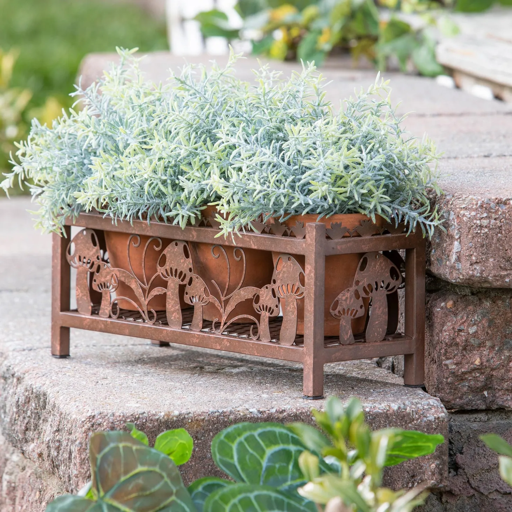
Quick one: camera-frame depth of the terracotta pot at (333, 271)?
4.1 ft
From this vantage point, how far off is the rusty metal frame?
4.2 ft
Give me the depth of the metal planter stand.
4.2 ft
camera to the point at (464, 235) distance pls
4.1 ft
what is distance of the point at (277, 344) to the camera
4.2 ft
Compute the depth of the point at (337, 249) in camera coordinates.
4.0 ft
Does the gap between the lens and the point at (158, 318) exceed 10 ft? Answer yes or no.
no
